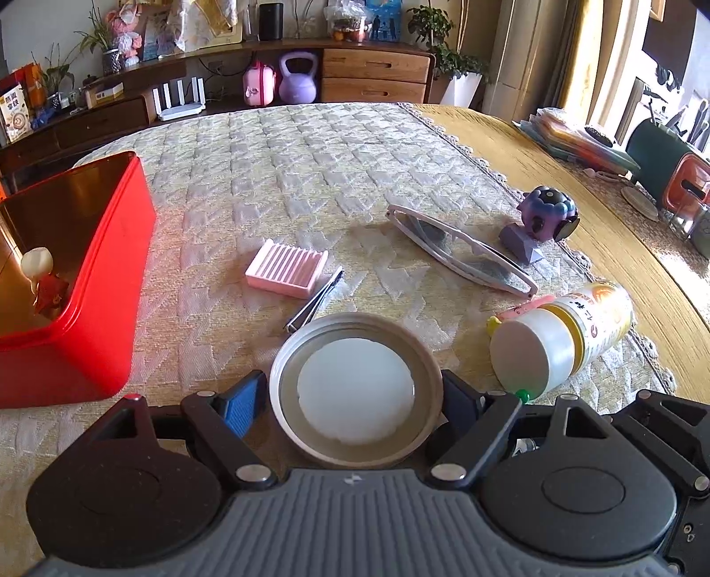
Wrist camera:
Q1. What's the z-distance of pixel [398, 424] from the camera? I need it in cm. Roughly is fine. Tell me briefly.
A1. In this image, the depth of pixel [398, 424] is roughly 13 centimeters.

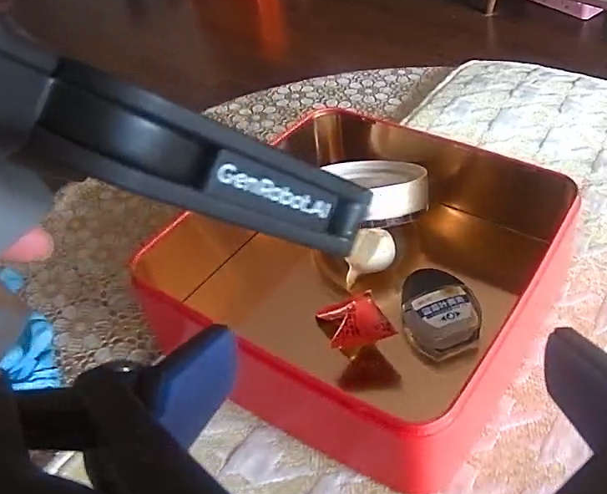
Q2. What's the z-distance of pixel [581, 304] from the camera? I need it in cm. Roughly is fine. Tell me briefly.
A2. In this image, the depth of pixel [581, 304] is roughly 33 centimeters.

